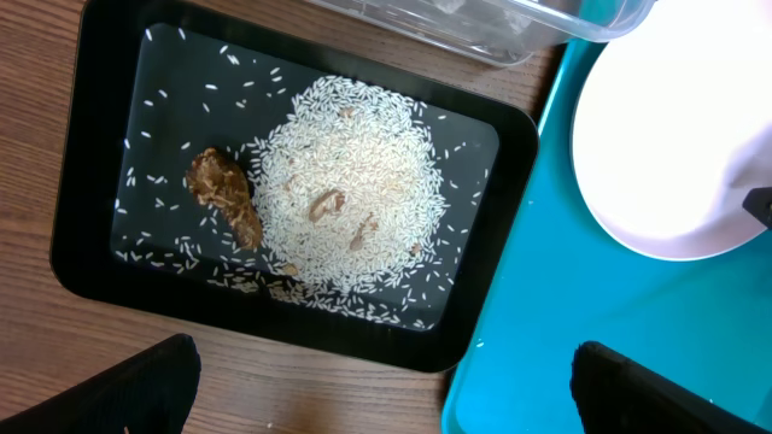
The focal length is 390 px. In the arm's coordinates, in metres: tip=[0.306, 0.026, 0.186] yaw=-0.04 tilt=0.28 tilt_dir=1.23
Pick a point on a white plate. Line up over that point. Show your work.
White plate: pixel (671, 150)
Spot straight below the gripper: (363, 215)
Gap right in the image ~ 0.225 m
Gap up in the image ~ 0.048 m
Image right, in the arm's axes = (cos(yaw), sin(yaw)) = (cos(-0.04), sin(-0.04)) = (0.999, -0.040)
Image up, in the arm's axes = (-sin(yaw), cos(yaw)) = (0.040, 0.999)
Move = gap right * image right + gap up * image up = 0.225 * (0.999, -0.040) + 0.048 * (0.040, 0.999) = (0.227, 0.039) m
Goal = tip + move = (0.306, 0.026) + (0.227, 0.039) = (0.533, 0.065) m
Length of the move = sqrt(0.227**2 + 0.039**2) = 0.230 m
Lined up before moving (within 0.02 m)? 0.230 >= 0.02, so no
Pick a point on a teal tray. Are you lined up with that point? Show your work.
Teal tray: pixel (679, 314)
Spot straight below the gripper: (363, 215)
Gap right in the image ~ 0.259 m
Gap up in the image ~ -0.085 m
Image right, in the arm's axes = (cos(yaw), sin(yaw)) = (cos(-0.04), sin(-0.04)) = (0.999, -0.040)
Image up, in the arm's axes = (-sin(yaw), cos(yaw)) = (0.040, 0.999)
Move = gap right * image right + gap up * image up = 0.259 * (0.999, -0.040) + (-0.085) * (0.040, 0.999) = (0.255, -0.095) m
Goal = tip + move = (0.306, 0.026) + (0.255, -0.095) = (0.561, -0.069) m
Length of the move = sqrt(0.255**2 + (-0.095)**2) = 0.272 m
Lined up (within 0.02 m)? 0.272 >= 0.02, so no
